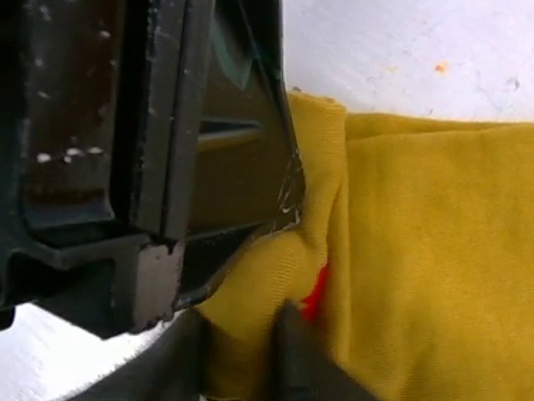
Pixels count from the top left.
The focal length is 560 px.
Question: Which way, and how far, should the hand shift sideways to be centered on the mustard-yellow fabric sock at (x=516, y=272)?
Answer: 0.075 m right.

Question: What's the forward offset of the mustard-yellow fabric sock at (x=516, y=272) from the fingertips along the tool axis?
Answer: 0.012 m.

